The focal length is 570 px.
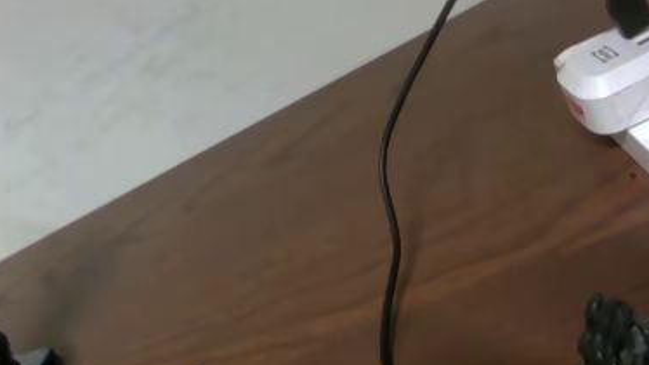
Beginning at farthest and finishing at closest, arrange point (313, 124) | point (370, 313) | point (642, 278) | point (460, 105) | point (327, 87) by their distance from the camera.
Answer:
point (327, 87) > point (313, 124) > point (460, 105) > point (370, 313) > point (642, 278)

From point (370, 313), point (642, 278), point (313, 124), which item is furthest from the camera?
point (313, 124)

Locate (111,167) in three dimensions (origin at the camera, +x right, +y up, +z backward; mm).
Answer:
(-260, 18, -671)

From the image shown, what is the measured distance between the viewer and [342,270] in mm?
373

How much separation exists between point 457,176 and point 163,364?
0.793 ft

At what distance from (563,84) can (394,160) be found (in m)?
0.14

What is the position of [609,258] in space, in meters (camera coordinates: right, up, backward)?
(0.136, -0.036, -0.280)

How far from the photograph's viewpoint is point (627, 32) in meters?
0.30

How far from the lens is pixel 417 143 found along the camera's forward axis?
0.44 metres

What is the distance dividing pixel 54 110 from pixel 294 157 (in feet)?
1.00

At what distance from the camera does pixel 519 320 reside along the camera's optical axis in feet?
0.92

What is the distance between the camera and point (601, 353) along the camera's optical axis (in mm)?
93

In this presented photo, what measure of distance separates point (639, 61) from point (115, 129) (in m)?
0.54

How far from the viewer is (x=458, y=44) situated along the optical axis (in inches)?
20.76

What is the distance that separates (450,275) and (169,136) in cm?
42.6

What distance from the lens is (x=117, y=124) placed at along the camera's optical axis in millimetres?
638

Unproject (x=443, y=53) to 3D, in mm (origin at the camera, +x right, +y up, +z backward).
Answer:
(109, 120, -529)

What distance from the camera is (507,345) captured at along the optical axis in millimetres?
273

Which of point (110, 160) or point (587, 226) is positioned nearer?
point (587, 226)

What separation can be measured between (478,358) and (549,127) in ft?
0.56

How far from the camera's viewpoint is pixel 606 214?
301 mm

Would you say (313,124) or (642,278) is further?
(313,124)

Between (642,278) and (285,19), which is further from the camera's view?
(285,19)
